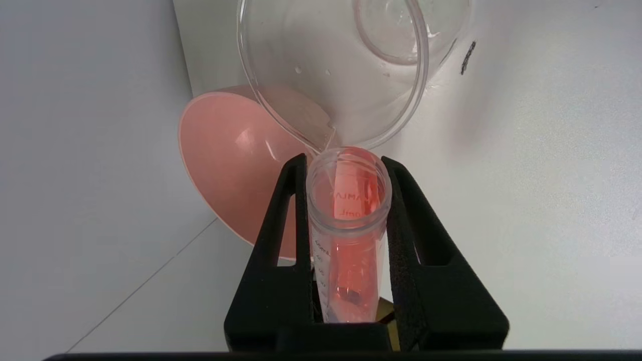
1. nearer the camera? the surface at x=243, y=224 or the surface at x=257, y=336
surface at x=257, y=336
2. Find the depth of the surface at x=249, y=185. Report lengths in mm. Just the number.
316
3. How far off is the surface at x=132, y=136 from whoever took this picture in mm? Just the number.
296
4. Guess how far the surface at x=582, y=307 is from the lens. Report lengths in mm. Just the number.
251
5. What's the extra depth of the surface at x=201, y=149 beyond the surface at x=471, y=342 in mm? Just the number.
218
